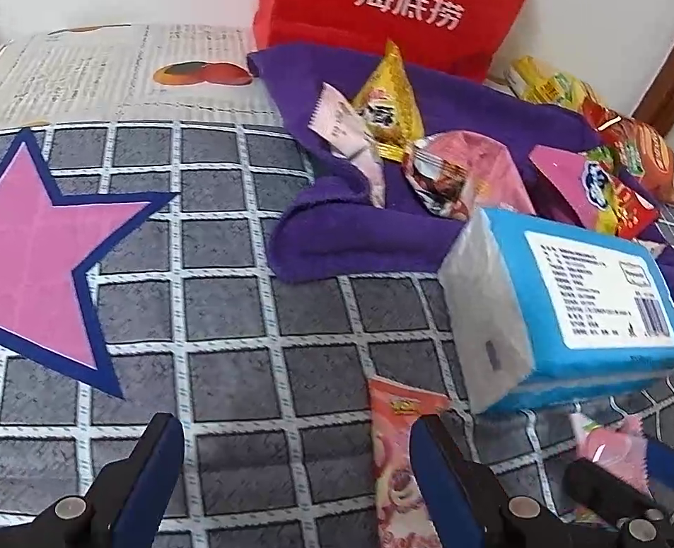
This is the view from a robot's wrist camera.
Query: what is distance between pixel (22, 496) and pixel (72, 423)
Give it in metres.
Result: 0.038 m
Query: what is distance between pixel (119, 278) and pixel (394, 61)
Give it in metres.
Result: 0.224 m
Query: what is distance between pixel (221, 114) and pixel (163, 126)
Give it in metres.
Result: 0.051 m
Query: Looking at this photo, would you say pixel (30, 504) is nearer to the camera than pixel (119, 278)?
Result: yes
